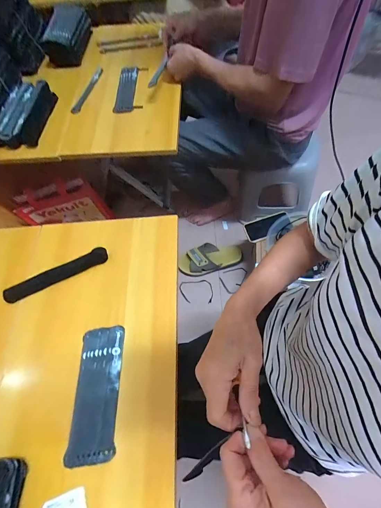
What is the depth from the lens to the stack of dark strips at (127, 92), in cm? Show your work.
Edges: (128, 67), (122, 113)
Real size parallel to the image plane ~ 13.2 cm
Apparent size = sqrt((128 - 122)**2 + (113 - 67)**2) = 46 px
Focal length ~ 250 px
Depth = focal length * real size / apparent size = 250 * 13.2 / 46 = 71.7 cm
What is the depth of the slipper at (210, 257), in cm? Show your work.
Edges: (178, 268), (241, 250)
Real size parallel to the image plane ~ 26.8 cm
Apparent size = sqrt((241 - 178)**2 + (268 - 250)**2) = 66 px
Depth = focal length * real size / apparent size = 250 * 26.8 / 66 = 101.5 cm
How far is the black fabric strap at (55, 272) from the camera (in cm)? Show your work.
Edges: (3, 298), (107, 252)
Real size parallel to the image plane ~ 22.1 cm
Apparent size = sqrt((107 - 3)**2 + (298 - 252)**2) = 114 px
Depth = focal length * real size / apparent size = 250 * 22.1 / 114 = 48.5 cm
